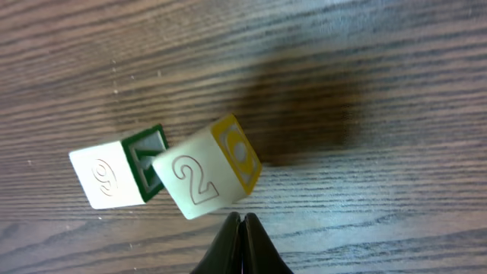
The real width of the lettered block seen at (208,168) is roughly 3.9 cm.
